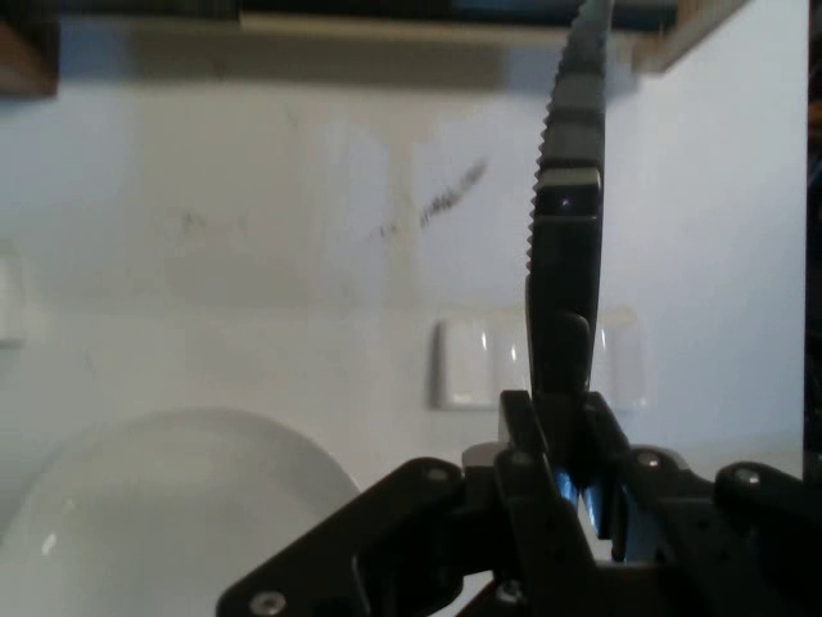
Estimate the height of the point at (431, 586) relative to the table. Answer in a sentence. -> It's 26.5 cm up.
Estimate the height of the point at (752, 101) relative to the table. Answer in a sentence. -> Its height is 0.0 cm.
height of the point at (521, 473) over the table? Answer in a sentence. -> It's 26.8 cm up.
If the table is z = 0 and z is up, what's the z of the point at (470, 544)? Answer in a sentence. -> Its height is 26.3 cm.
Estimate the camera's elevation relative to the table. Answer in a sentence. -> It's 39.8 cm up.
